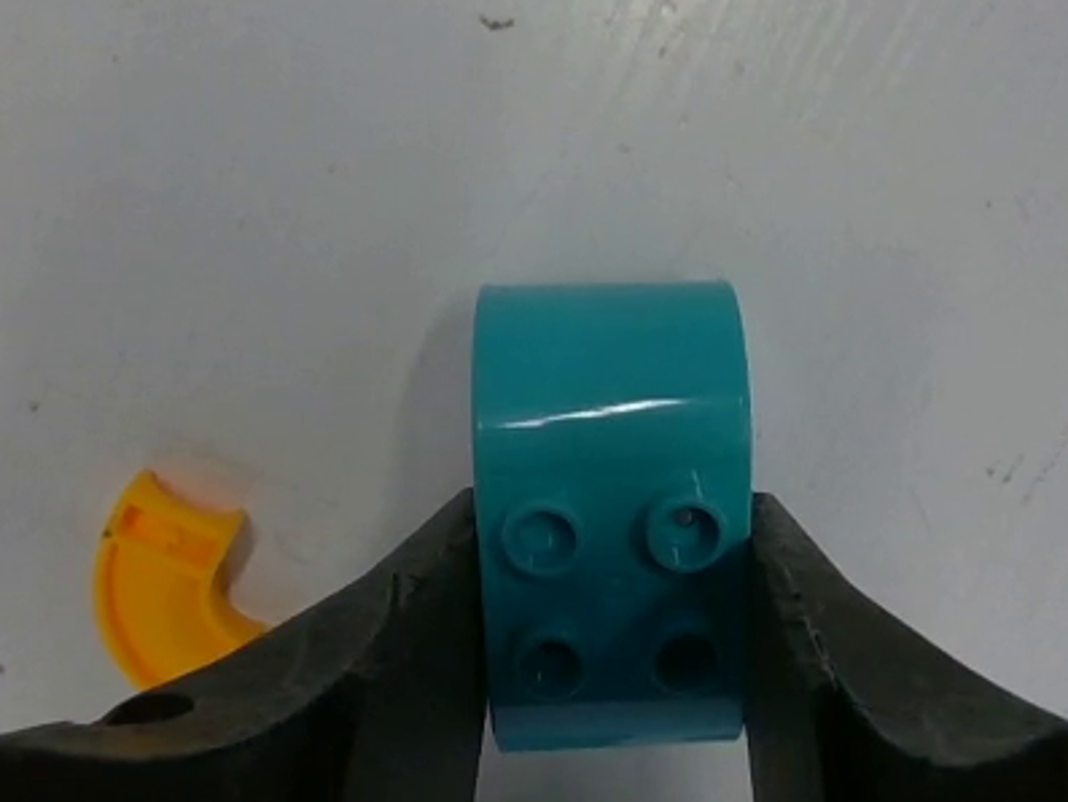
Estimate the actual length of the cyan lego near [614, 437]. 0.057 m
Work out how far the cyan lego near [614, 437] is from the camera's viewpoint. 0.123 m
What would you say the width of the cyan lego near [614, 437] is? 0.032 m
